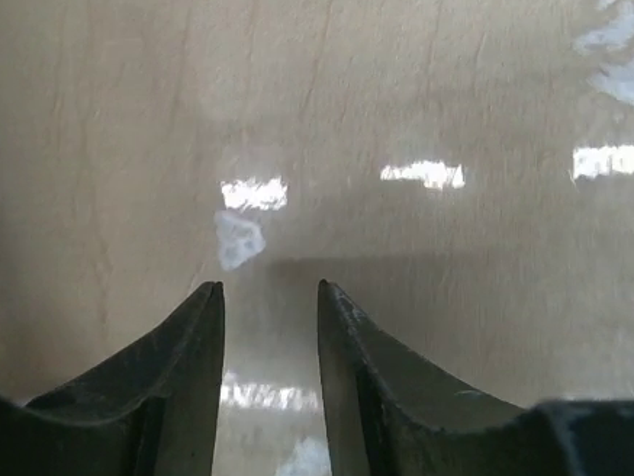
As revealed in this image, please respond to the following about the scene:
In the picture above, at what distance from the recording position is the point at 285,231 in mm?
162

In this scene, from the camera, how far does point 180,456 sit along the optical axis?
0.268 ft

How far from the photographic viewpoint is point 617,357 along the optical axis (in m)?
0.143

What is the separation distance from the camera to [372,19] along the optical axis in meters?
0.147

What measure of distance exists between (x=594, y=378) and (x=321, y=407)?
7.2 centimetres

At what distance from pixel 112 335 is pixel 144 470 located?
13.3 centimetres

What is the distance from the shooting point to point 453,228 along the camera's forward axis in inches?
5.87

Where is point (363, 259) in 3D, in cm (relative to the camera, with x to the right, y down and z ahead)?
(1.2, 0.6, 15.7)

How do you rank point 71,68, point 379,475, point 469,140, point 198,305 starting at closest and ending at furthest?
point 379,475 < point 198,305 < point 469,140 < point 71,68

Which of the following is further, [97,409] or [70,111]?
[70,111]

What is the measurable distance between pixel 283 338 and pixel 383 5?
3.74 inches

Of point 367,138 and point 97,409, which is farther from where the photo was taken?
point 367,138

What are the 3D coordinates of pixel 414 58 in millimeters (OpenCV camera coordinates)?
(24, -45, 146)

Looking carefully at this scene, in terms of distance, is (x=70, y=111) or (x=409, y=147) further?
(x=70, y=111)

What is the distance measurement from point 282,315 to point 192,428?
74 mm

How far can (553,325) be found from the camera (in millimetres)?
146

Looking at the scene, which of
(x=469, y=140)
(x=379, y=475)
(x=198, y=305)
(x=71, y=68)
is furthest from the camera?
(x=71, y=68)

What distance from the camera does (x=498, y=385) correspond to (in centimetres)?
15.2

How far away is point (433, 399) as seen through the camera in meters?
0.076

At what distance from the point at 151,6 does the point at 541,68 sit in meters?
0.109

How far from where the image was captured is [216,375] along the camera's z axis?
12.7cm

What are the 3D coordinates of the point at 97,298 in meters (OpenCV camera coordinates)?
(-0.072, 0.020, 0.183)

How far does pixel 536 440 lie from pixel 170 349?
0.236ft
